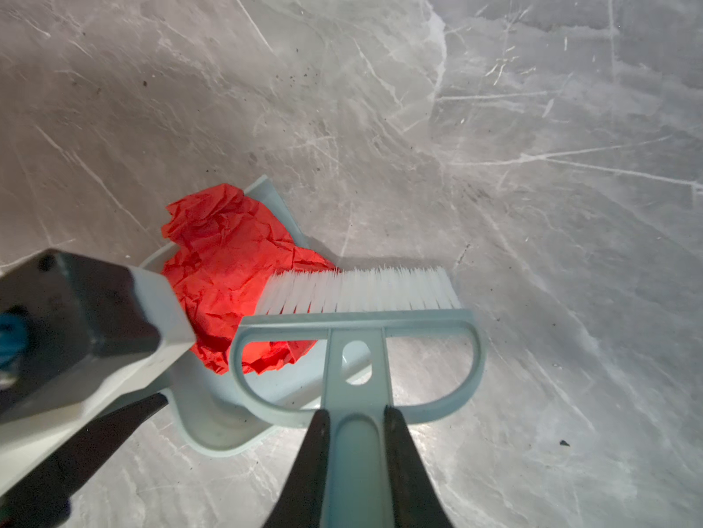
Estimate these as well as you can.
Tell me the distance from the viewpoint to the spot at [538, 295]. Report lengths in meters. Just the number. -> 0.170
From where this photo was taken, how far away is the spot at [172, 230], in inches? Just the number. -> 6.8
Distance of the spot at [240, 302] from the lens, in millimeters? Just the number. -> 181
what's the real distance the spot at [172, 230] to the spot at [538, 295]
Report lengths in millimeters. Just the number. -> 214
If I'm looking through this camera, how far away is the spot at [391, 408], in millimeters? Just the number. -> 88
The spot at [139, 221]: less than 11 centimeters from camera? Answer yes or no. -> No.
